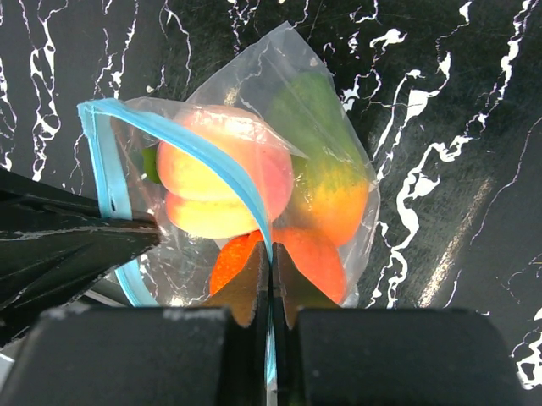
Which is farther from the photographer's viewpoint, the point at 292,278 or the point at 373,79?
the point at 373,79

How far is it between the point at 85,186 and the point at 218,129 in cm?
21.6

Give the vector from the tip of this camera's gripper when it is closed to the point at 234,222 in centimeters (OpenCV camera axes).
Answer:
(-1.9, -1.1, 2.1)

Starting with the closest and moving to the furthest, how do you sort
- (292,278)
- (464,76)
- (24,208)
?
(292,278), (24,208), (464,76)

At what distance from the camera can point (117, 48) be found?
0.886ft

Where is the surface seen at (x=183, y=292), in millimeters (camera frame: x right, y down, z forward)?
(-88, 83, 320)

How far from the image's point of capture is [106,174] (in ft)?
0.474

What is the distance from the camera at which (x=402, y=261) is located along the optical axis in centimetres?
26.9

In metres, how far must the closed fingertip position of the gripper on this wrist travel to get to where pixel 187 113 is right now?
0.077

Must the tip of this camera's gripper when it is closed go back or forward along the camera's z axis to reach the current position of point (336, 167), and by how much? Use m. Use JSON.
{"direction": "forward", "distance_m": 0.080}

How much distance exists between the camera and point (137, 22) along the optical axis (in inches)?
10.28

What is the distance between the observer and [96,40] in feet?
0.892

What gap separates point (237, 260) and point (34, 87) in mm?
270

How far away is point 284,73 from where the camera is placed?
0.247 m

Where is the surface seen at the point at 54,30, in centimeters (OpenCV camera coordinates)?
(-18.6, -14.9, 27.7)

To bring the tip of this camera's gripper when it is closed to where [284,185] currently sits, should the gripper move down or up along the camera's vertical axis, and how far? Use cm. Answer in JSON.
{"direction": "up", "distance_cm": 3.0}

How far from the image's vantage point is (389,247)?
268mm

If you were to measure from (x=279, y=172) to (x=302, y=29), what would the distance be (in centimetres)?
13.2

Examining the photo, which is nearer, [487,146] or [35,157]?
[487,146]

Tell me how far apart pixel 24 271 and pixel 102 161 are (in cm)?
5.2

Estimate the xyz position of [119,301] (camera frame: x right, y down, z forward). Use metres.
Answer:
(-0.164, 0.101, 0.348)

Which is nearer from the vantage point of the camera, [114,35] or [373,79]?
[373,79]

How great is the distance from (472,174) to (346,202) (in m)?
0.103

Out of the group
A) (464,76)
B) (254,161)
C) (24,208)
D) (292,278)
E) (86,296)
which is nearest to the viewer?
(292,278)

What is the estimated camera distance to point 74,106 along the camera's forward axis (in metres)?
0.292

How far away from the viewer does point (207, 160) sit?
0.387ft

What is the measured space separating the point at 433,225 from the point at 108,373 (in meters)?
0.265
